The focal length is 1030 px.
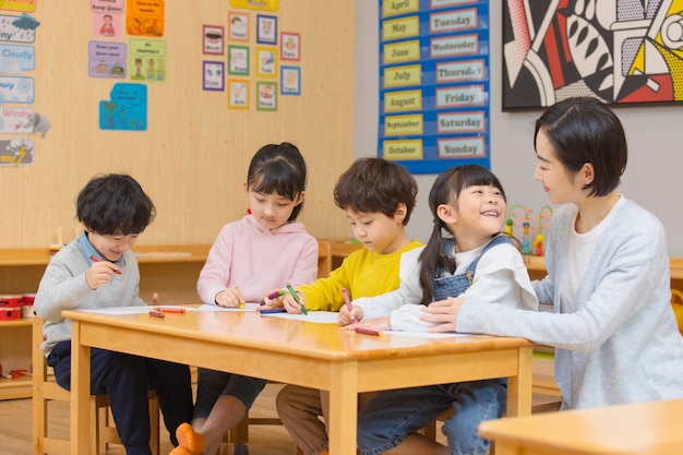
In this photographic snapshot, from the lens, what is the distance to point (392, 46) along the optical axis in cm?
546

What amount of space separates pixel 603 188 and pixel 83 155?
319cm

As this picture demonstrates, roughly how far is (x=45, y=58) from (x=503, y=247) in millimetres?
3050

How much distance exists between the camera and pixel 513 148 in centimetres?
485

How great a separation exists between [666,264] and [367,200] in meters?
0.82

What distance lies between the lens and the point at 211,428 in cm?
289

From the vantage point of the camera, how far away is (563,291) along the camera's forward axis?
236 centimetres

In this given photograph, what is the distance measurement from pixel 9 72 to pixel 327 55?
1755 millimetres

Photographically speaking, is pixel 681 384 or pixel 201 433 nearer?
pixel 681 384

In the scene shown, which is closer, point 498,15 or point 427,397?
point 427,397

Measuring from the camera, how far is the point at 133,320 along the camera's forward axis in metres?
2.51

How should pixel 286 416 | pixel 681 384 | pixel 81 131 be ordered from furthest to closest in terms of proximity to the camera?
1. pixel 81 131
2. pixel 286 416
3. pixel 681 384

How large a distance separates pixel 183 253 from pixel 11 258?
0.79 meters

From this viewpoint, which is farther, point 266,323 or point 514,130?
point 514,130

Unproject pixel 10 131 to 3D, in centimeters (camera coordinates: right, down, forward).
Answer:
(-149, -43, 463)

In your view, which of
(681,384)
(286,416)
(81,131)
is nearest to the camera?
(681,384)

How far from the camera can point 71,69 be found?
480 centimetres

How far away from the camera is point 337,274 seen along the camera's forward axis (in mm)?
2912

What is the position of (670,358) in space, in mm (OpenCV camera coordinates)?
(702, 279, 2201)

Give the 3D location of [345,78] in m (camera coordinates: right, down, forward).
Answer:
(0.02, -0.83, 5.70)

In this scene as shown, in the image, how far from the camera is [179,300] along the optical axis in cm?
513

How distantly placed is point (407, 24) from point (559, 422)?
13.9 ft

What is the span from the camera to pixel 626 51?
4344mm
